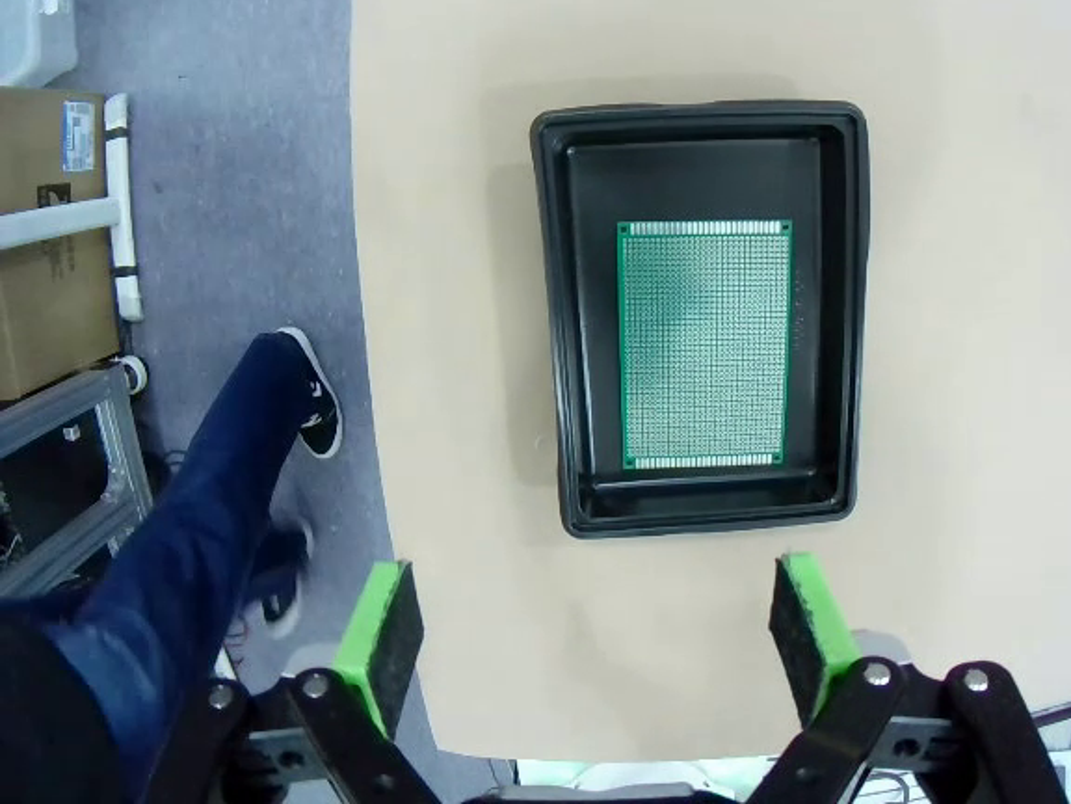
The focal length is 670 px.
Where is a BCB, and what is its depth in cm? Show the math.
Pixel: (703, 341)
Opposite edges: (704, 222), (704, 468)
Span in the image = 468 - 222 = 246 px
True span ≈ 11.9 cm
Distance = focal length * true span / span in the image = 670 * 11.9 / 246 = 32.4 cm
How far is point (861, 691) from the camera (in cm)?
9.8
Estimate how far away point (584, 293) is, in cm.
30.3
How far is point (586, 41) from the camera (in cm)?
27.2
